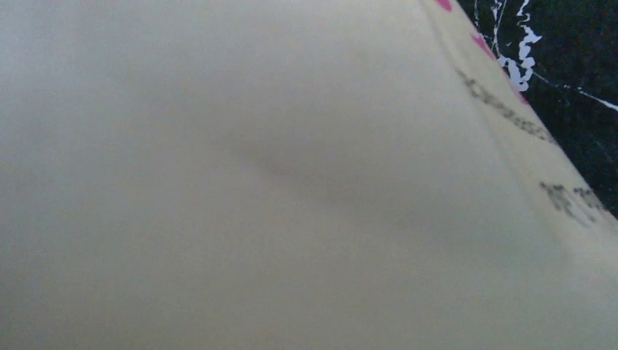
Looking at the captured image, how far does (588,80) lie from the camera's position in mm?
79

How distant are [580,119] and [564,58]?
0.66 inches

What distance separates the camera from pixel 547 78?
0.288 feet

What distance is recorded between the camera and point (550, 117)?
0.293 ft

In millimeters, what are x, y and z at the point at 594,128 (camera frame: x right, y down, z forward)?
(73, -13, 79)

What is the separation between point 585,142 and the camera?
0.082m

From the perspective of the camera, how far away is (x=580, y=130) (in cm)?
8.2

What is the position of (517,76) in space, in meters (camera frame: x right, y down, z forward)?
(0.064, -0.031, 0.096)

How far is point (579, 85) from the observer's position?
0.081 meters

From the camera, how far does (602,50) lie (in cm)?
7.5

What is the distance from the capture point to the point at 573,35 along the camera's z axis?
0.080 m

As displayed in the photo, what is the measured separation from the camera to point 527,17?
9.0 centimetres

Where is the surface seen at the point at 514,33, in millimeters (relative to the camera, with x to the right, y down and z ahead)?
(62, -44, 94)
